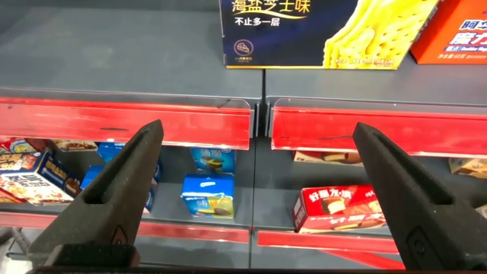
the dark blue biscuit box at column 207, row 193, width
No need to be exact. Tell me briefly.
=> Around 4 inches across.
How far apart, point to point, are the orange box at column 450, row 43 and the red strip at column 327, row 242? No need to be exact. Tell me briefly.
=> Best guess: 18 inches.
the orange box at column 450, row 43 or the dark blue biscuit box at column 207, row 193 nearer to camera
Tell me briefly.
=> The orange box, by the look of it.
